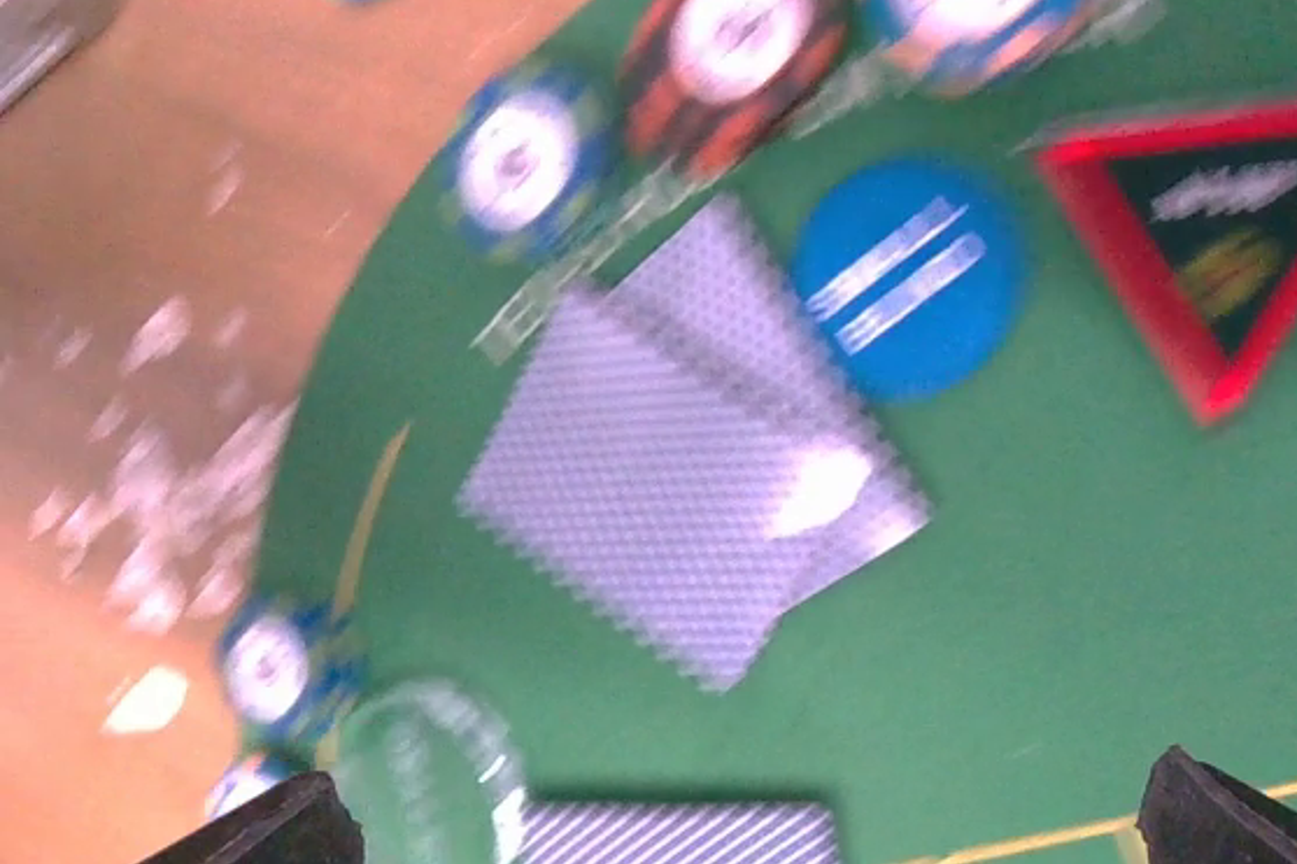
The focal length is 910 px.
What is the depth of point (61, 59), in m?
0.278
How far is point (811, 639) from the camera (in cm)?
20.8
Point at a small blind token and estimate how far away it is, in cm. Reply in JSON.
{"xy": [909, 273], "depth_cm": 18.8}
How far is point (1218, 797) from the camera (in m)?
0.083
